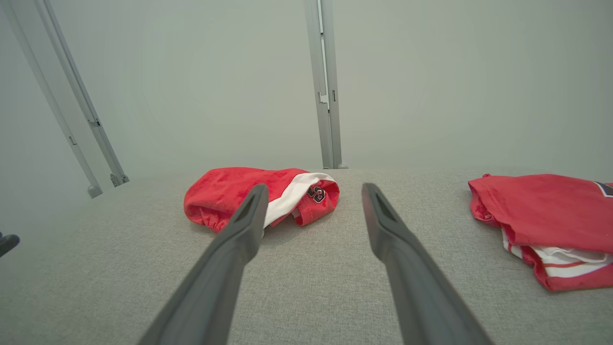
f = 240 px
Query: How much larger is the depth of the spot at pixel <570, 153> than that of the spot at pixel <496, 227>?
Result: 379 millimeters.
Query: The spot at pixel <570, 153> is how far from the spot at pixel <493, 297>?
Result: 790 millimeters.
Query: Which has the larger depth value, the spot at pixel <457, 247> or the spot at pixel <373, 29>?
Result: The spot at pixel <373, 29>.
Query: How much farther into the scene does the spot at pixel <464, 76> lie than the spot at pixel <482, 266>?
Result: 415 millimeters.
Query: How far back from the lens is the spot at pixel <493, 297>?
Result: 219 millimeters.
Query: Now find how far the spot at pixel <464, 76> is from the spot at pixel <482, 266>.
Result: 618 millimeters.
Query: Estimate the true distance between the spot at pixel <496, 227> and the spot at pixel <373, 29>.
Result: 611 millimeters.
